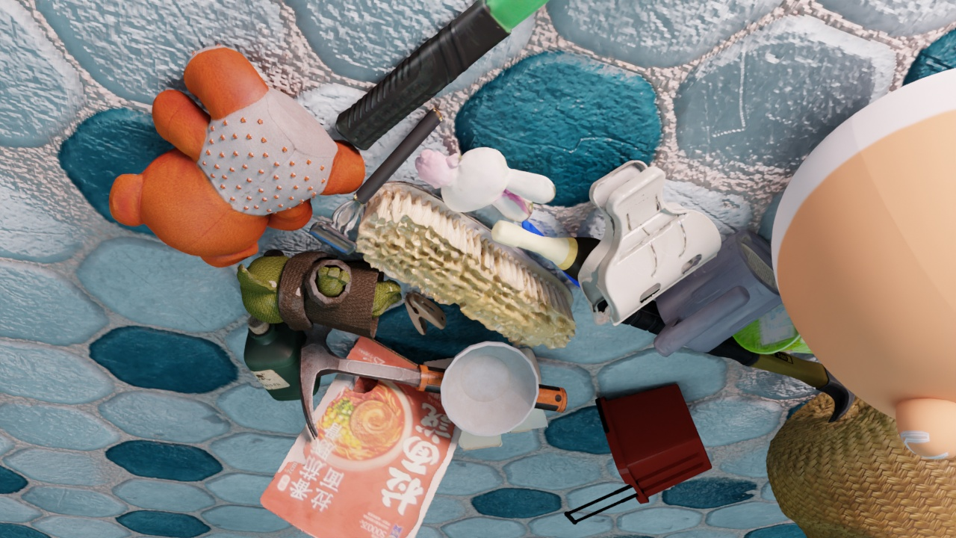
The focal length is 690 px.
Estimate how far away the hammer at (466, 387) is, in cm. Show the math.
Opposite edges: (300, 390), (566, 392)
Physical size across the line of sight: about 30.2 cm
Size in the image = sqrt((566 - 300)^2 + (392 - 390)^2) = 266 px
Distance from the camera = focal length * physical size / size in the image = 690 * 30.2 / 266 = 78.3 cm
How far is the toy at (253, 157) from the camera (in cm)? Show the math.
Opposite edges: (154, 100), (305, 225)
Physical size across the line of sight: about 15.8 cm
Size in the image = sqrt((305 - 154)^2 + (225 - 100)^2) = 196 px
Distance from the camera = focal length * physical size / size in the image = 690 * 15.8 / 196 = 55.6 cm
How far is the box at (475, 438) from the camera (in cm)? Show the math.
Opposite edges: (458, 444), (545, 412)
Physical size across the line of sight: about 12.2 cm
Size in the image = sqrt((545 - 458)^2 + (444 - 412)^2) = 93 px
Distance from the camera = focal length * physical size / size in the image = 690 * 12.2 / 93 = 90.5 cm
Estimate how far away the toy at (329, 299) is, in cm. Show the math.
Opposite edges: (238, 281), (401, 297)
Physical size across the line of sight: about 16.1 cm
Size in the image = sqrt((401 - 238)^2 + (297 - 281)^2) = 164 px
Distance from the camera = focal length * physical size / size in the image = 690 * 16.1 / 164 = 67.7 cm
